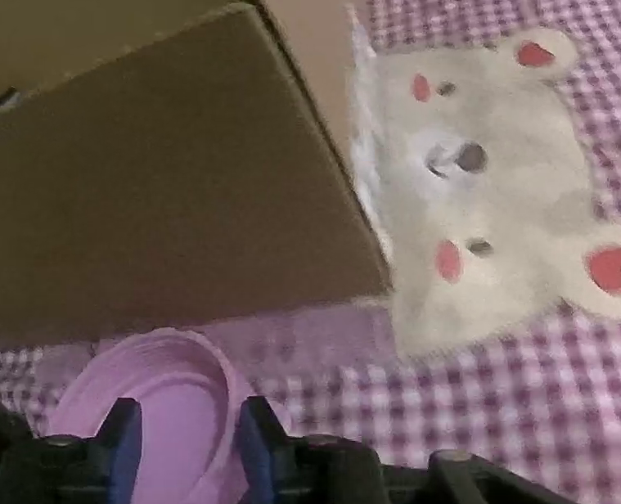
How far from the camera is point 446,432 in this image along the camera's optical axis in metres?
0.164

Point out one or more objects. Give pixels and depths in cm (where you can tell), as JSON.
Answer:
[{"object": "box", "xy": [97, 203], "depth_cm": 16.8}, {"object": "lid", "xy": [179, 391]}]

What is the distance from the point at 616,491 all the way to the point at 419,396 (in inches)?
2.55

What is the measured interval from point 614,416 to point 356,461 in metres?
0.097

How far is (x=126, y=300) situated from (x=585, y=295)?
6.07 inches

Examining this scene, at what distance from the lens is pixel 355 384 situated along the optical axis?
0.599ft

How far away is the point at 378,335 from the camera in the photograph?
0.625 feet

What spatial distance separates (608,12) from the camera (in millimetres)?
240

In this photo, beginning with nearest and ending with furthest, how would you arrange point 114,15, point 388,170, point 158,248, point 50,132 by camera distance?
point 50,132
point 158,248
point 388,170
point 114,15

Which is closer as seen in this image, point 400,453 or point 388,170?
point 400,453

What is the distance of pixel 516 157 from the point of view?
21.5 cm

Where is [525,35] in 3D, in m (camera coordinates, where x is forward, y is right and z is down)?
(0.253, 0.100, -0.096)

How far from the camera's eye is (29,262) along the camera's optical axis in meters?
0.193

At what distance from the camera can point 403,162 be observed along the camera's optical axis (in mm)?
235

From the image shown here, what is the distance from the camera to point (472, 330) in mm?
179

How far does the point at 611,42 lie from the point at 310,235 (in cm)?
16.4

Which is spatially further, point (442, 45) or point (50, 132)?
point (442, 45)

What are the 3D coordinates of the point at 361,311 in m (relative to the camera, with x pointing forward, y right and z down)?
(0.198, 0.017, 0.019)
